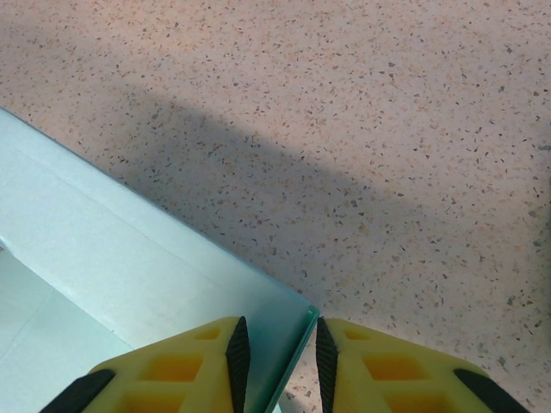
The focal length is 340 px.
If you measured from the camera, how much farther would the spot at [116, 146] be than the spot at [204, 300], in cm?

14.0 centimeters

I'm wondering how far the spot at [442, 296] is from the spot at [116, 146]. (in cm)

23.2 centimeters

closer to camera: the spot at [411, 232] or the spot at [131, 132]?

the spot at [411, 232]

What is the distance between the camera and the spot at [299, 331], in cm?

9.4 centimeters

